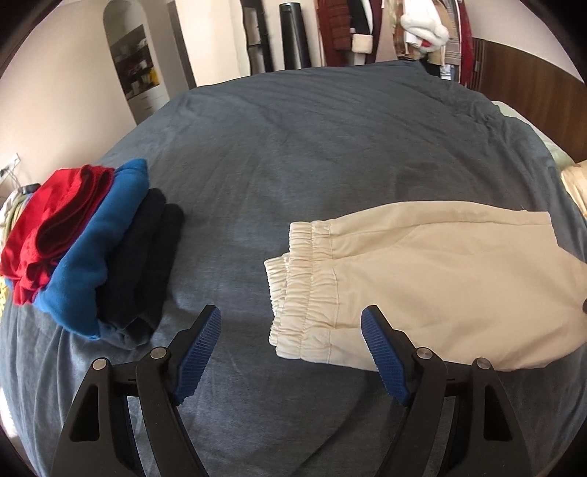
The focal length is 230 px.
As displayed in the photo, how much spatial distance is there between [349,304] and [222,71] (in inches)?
74.80

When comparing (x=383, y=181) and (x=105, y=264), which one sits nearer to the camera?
(x=105, y=264)

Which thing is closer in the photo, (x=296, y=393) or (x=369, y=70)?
(x=296, y=393)

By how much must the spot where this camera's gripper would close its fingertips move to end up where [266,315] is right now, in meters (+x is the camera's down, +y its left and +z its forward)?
(0.022, 0.020, 0.059)

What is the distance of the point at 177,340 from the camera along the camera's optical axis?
78mm

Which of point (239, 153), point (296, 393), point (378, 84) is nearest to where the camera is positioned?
point (296, 393)

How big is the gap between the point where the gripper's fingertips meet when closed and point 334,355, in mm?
50

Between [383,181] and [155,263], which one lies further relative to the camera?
[383,181]

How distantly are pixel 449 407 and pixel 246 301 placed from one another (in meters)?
0.204

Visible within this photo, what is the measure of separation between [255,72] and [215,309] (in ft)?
5.820

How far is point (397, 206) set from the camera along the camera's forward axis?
0.648 feet

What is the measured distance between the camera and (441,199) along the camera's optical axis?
0.249m

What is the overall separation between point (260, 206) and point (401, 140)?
0.294 m

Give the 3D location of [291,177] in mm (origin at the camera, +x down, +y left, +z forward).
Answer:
(-98, -2, 298)

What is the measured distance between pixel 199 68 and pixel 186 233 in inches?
74.08

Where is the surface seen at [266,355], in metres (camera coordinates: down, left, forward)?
(0.085, 0.019, 0.167)

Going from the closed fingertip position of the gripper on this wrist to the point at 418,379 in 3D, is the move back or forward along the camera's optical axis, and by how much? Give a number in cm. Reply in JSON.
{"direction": "back", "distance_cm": 7.2}

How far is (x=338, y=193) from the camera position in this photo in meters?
0.269

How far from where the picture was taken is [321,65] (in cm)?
109.6

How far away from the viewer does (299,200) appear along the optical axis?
0.882ft

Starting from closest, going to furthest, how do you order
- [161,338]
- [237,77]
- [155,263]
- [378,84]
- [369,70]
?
[161,338] → [155,263] → [378,84] → [369,70] → [237,77]

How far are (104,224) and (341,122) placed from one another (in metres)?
0.446

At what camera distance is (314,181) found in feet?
0.944

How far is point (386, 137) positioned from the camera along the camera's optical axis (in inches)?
13.99

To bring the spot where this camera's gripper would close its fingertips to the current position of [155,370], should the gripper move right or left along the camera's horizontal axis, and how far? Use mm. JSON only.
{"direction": "left", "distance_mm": 46}

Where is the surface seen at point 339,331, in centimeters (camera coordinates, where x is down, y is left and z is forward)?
(5.6, -3.4, 14.6)

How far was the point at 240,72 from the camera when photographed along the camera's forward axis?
4.170 ft
